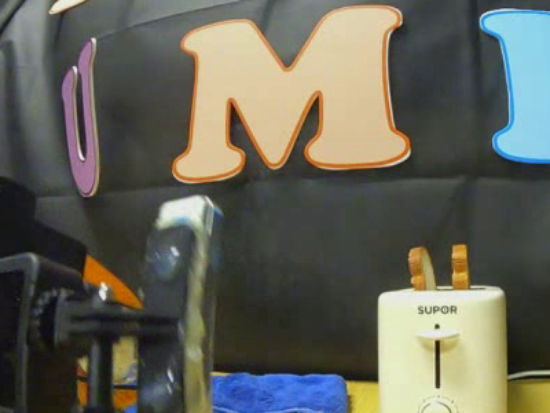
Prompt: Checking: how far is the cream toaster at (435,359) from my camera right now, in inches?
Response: around 13.8 in

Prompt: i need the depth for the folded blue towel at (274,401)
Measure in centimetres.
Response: around 45.8 cm

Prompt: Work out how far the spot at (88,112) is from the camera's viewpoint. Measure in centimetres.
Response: around 71.3 cm

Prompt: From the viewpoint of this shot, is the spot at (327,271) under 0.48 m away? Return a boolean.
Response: false

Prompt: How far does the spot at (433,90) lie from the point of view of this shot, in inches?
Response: around 24.3 in

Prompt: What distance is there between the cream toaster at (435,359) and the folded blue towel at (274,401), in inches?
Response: around 8.2 in

